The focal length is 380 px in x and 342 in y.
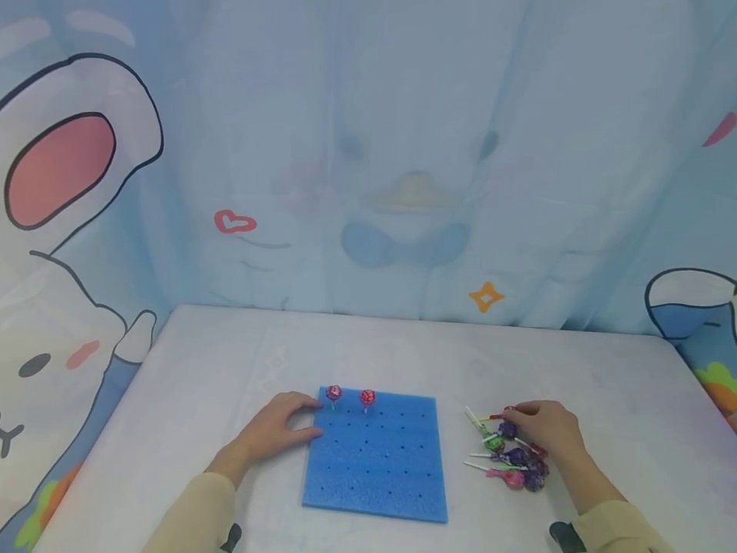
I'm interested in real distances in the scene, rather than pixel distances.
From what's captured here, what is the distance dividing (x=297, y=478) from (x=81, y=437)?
0.334 metres

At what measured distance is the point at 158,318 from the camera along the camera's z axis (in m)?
0.728

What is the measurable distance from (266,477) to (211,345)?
297mm

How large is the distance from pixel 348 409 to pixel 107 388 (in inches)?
15.96

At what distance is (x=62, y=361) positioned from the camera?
47.0cm

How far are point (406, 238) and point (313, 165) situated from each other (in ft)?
0.684

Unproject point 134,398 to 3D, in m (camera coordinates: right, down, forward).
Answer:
(-0.412, 0.241, 0.619)

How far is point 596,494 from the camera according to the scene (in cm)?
45.4

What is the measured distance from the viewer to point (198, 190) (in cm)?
55.7

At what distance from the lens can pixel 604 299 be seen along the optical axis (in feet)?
2.474

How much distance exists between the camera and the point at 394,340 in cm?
77.2

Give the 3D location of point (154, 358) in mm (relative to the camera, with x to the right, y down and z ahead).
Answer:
(-412, 176, 681)

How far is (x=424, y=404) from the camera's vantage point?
642mm

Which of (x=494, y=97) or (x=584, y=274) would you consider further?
(x=584, y=274)

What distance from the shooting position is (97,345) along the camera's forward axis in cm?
53.1

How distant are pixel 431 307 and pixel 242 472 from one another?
48.3 cm

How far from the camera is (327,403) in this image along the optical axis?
0.624m

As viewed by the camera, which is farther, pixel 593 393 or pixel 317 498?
pixel 593 393

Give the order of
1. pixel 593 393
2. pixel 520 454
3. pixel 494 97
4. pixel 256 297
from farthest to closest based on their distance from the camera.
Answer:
pixel 256 297 > pixel 593 393 > pixel 520 454 > pixel 494 97

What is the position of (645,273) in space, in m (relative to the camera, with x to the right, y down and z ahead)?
(0.465, -0.006, 0.708)

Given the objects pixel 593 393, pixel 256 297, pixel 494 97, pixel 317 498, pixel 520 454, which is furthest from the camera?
pixel 256 297

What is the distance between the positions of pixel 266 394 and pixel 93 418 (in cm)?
27.4

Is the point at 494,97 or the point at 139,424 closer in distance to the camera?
the point at 494,97
